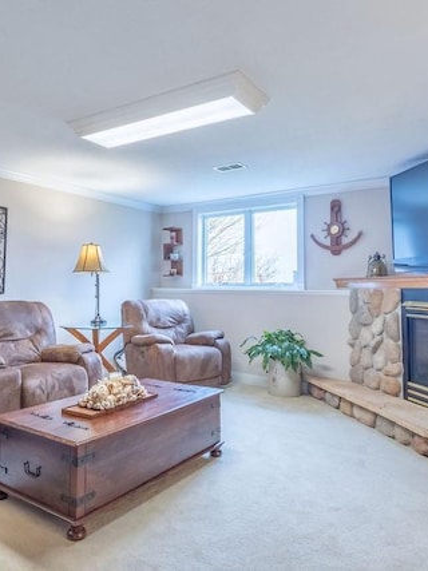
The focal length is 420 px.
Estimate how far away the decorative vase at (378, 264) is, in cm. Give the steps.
Endpoints: (376, 251), (376, 277)
Actual span ~ 24.3 cm
Span in the image = 277 - 251 = 26 px
Distance from the camera = focal length * actual span / span in the image = 420 * 24.3 / 26 = 392.5 cm
